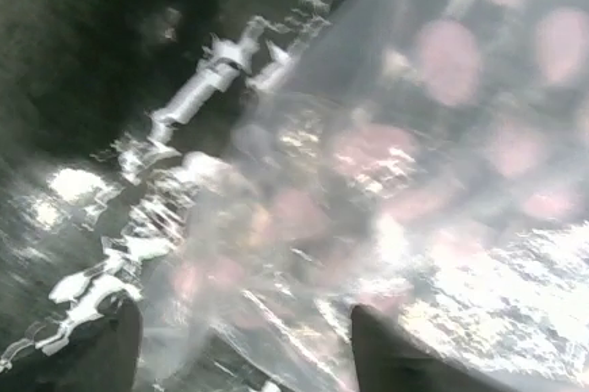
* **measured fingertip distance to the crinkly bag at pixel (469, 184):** 0.12 m
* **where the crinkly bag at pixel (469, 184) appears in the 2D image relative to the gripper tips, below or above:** above
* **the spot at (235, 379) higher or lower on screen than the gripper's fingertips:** lower
